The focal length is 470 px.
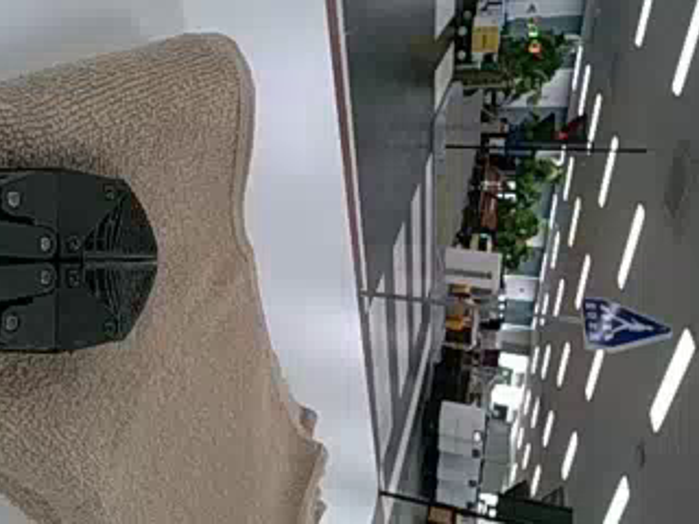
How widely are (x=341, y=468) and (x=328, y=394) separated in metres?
0.141

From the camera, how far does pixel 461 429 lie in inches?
328.89

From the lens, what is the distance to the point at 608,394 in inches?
276.07

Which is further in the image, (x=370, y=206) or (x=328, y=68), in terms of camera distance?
(x=370, y=206)

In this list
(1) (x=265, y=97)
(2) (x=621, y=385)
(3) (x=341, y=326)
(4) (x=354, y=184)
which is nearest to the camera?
(1) (x=265, y=97)

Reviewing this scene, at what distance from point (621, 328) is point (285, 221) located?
10.743 ft

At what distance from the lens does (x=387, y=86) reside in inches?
157.30

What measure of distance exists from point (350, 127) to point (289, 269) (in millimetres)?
2881

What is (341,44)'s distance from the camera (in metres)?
2.829

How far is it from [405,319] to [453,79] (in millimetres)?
4564

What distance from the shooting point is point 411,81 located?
4997 mm

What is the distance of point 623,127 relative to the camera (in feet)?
25.332

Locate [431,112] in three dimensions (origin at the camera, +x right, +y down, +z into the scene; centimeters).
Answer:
(109.1, -202.5, 647.1)

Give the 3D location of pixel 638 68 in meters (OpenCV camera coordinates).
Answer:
(4.252, -2.859, 7.240)

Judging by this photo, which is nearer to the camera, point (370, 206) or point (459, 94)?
point (370, 206)

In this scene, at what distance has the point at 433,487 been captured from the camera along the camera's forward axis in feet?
29.857

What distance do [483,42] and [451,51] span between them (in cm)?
64.5

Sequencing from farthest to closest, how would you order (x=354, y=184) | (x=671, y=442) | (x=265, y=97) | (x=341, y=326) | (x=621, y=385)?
(x=621, y=385)
(x=671, y=442)
(x=354, y=184)
(x=341, y=326)
(x=265, y=97)

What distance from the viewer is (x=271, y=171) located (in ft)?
1.164

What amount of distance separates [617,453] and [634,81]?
5.384m

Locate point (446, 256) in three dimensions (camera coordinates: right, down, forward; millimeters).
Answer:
(1563, -91, 7856)

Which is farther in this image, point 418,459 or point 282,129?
point 418,459

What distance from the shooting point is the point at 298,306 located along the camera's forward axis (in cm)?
42.2
